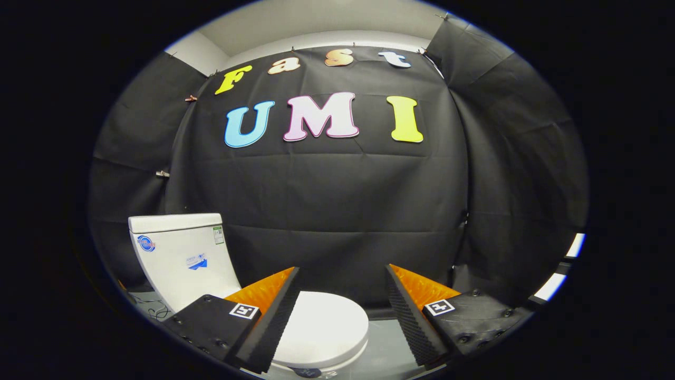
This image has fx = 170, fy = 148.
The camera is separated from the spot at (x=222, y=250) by 17.1 in.
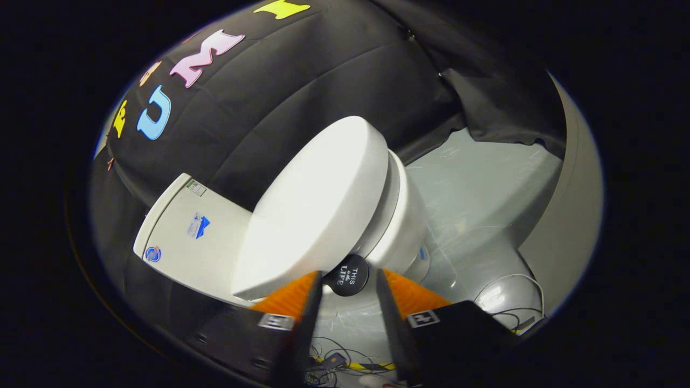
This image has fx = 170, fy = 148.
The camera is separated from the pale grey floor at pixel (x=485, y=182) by 21.6 in.
